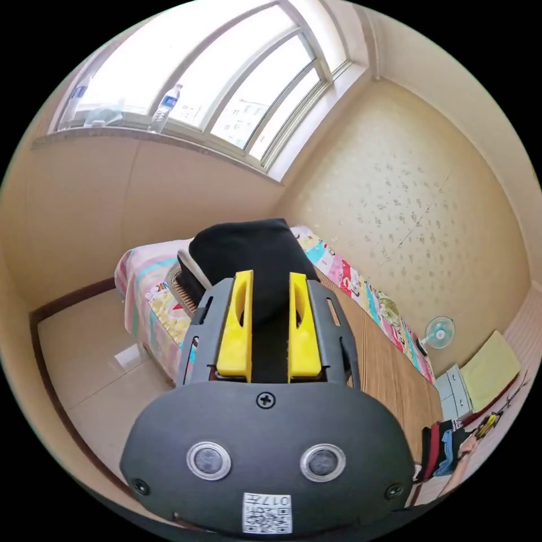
the point at (327,203) depth from viewpoint (centimetres): 156
distance from camera to the point at (328,219) (centimetres): 161
the point at (378,394) camera range (centimetres): 46
the point at (380,209) camera distance (centimetres): 133
camera-to-point at (325,232) distance (centimetres): 166
the point at (327,203)–the point at (378,394) distance (centimetres): 169
the point at (390,267) observed depth (centimetres): 143
